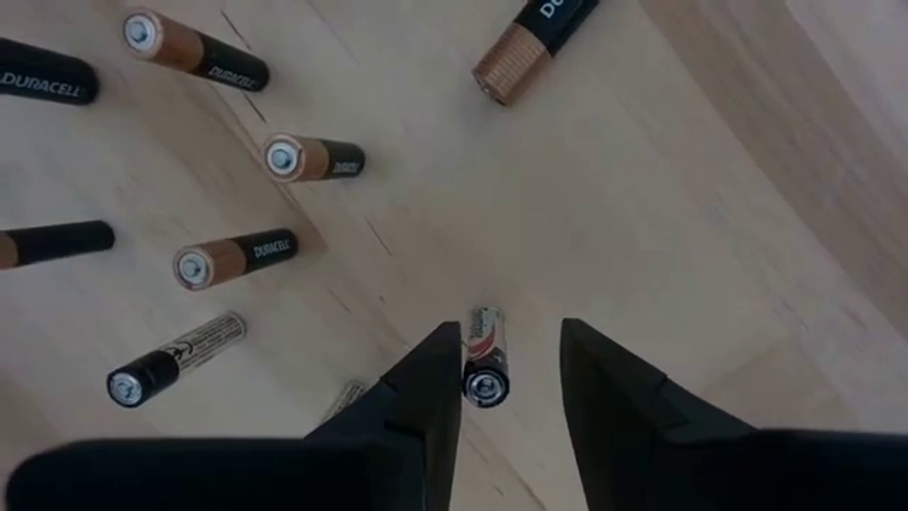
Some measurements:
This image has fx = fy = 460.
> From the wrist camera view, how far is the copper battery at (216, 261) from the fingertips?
Around 2.6 in to the copper battery at (216, 261).
